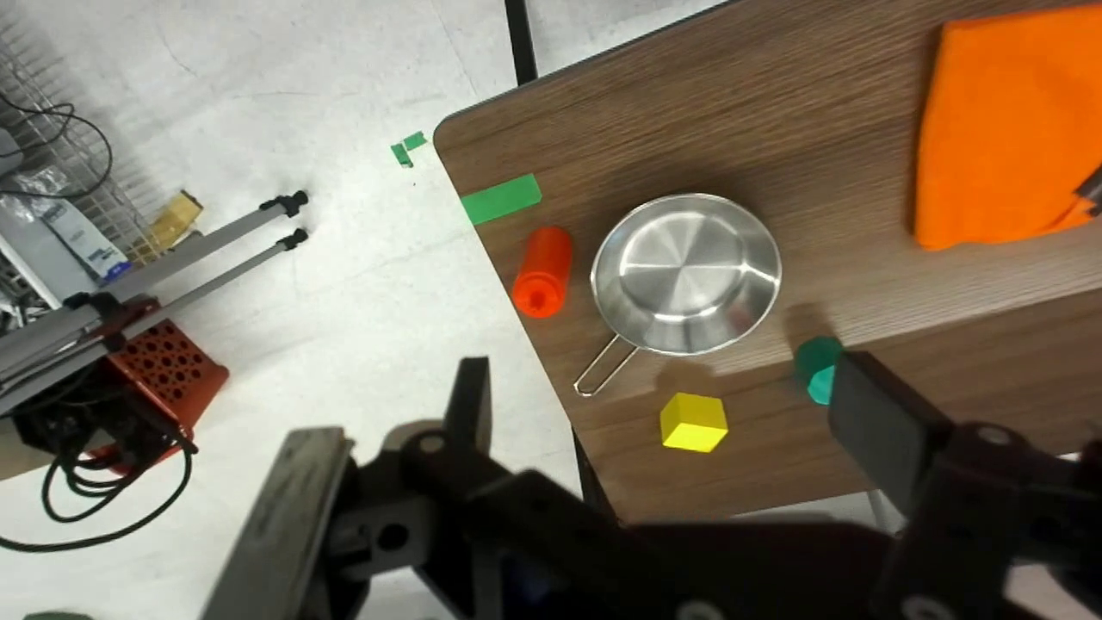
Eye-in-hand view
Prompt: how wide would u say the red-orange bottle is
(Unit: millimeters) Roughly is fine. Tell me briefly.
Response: Measured across, the red-orange bottle comes to 33 mm.

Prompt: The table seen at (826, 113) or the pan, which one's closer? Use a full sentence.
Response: Out of the pan and the table, closest to the camera is the table.

